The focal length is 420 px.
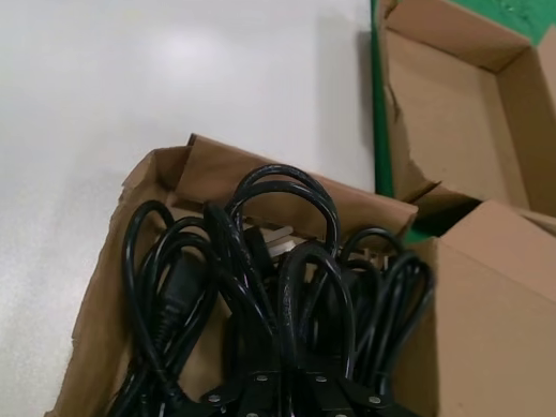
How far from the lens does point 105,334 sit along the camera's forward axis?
8.86 inches

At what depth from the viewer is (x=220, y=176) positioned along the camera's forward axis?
28.2 cm

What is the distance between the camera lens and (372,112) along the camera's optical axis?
0.425m

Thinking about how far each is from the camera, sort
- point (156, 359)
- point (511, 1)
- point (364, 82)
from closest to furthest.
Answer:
point (156, 359), point (364, 82), point (511, 1)

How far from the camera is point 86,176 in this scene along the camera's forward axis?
0.292 metres

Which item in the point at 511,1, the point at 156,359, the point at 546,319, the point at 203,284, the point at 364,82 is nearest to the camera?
the point at 156,359

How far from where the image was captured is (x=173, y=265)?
263 millimetres

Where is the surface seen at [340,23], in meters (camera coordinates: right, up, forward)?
(0.069, 0.206, 0.465)

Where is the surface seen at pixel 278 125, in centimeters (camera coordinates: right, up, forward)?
(0.0, 7.4, 37.3)

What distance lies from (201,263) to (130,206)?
0.060m

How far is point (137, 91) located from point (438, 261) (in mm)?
269

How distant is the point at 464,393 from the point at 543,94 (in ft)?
1.156

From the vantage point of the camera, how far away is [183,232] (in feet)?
0.919

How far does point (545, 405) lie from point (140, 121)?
38.5 cm

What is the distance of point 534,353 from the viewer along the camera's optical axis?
349 millimetres

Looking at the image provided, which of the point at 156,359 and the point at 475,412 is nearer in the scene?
the point at 156,359

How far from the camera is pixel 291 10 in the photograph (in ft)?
1.457

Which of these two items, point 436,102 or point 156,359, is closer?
point 156,359

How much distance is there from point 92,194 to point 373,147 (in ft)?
0.836

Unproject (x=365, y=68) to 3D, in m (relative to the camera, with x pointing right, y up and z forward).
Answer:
(0.093, 0.150, 0.449)

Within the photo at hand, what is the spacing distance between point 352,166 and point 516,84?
0.264 meters

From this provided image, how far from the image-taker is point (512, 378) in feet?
1.061

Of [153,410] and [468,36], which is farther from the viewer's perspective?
[468,36]
